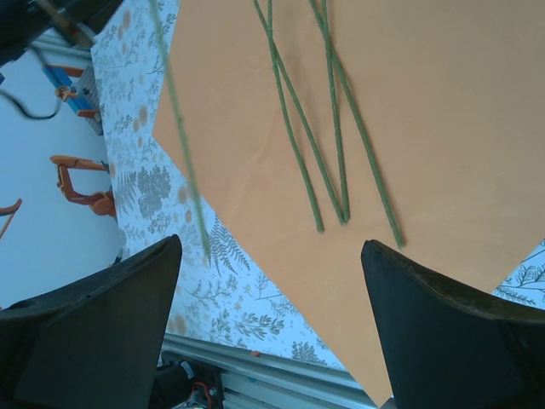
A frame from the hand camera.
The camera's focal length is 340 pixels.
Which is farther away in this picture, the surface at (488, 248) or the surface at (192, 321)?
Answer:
Of the two, the surface at (488, 248) and the surface at (192, 321), the farther is the surface at (192, 321).
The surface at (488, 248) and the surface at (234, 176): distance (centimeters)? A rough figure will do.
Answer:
The segment joining the surface at (488, 248) and the surface at (234, 176) has a length of 31 cm.
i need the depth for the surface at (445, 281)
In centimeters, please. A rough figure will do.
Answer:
In this image, the depth of the surface at (445, 281) is roughly 9 cm.
